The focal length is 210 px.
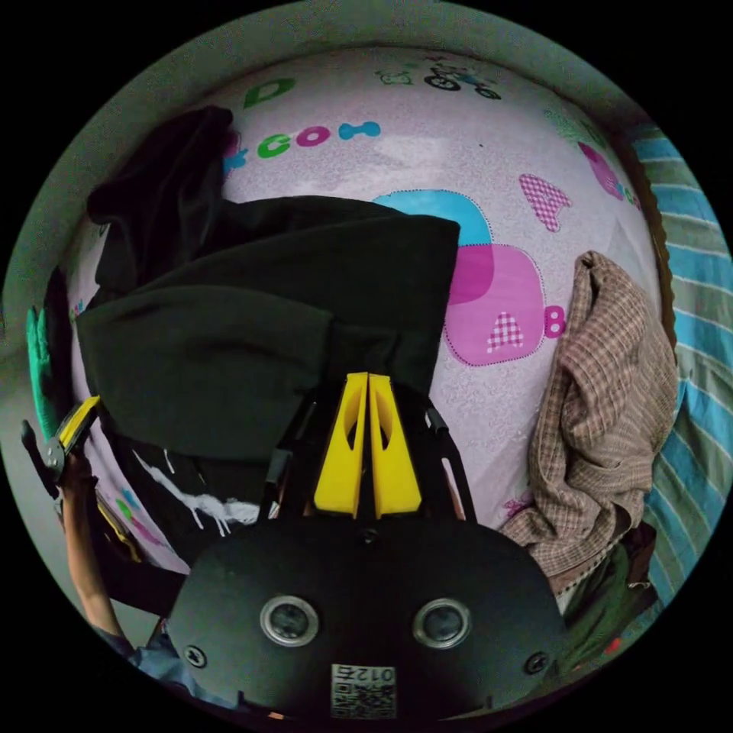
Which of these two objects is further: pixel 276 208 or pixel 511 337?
pixel 511 337

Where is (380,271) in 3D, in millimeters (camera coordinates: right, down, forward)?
(9, -72, 143)

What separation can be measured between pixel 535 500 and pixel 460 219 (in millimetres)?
341

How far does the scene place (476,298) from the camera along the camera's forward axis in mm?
178

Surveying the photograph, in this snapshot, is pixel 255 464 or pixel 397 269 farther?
pixel 255 464

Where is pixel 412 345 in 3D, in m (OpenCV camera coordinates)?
(0.033, -0.021, 0.158)

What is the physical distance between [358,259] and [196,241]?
6.22 inches

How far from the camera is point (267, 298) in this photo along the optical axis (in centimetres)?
15.2

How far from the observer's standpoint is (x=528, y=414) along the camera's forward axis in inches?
7.93

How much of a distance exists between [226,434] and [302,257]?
17.7cm

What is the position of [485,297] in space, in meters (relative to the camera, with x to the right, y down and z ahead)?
(0.111, -0.071, 0.177)

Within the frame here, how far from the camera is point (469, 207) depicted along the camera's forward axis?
15.7cm

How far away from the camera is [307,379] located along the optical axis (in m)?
0.173

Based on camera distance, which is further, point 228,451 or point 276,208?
point 228,451

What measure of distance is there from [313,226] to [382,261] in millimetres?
67

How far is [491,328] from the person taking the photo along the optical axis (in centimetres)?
18.3

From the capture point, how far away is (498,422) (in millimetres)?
204

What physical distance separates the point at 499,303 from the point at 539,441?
5.96 inches

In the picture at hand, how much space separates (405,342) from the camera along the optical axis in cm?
15.8

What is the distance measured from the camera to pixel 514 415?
20.2cm

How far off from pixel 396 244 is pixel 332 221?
0.191 ft
